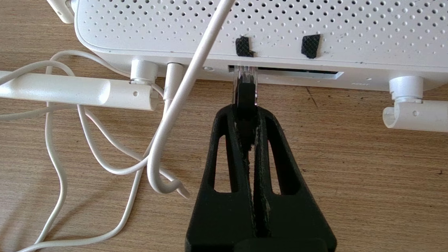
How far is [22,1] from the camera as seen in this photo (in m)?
0.199

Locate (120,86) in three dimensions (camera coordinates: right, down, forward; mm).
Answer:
(-58, -22, 146)

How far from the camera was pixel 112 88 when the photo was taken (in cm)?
14.6

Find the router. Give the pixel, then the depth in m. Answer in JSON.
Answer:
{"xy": [278, 14], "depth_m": 0.134}

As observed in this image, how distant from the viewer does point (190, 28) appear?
138 millimetres

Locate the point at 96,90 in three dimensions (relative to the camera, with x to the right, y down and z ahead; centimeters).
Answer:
(-7.3, -2.0, 14.7)

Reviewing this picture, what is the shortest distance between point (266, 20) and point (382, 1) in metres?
0.060

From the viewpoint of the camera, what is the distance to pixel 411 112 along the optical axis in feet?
0.430

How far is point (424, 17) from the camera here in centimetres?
12.8

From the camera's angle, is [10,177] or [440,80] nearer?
[440,80]

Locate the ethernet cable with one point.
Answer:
[244,98]

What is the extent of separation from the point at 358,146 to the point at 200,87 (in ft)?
0.343

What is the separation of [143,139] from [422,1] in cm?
17.6

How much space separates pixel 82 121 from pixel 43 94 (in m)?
0.026

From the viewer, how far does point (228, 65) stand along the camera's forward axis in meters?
0.145

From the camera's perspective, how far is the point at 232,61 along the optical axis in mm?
136

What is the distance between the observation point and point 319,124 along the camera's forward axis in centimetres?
15.5

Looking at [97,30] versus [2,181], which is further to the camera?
[2,181]
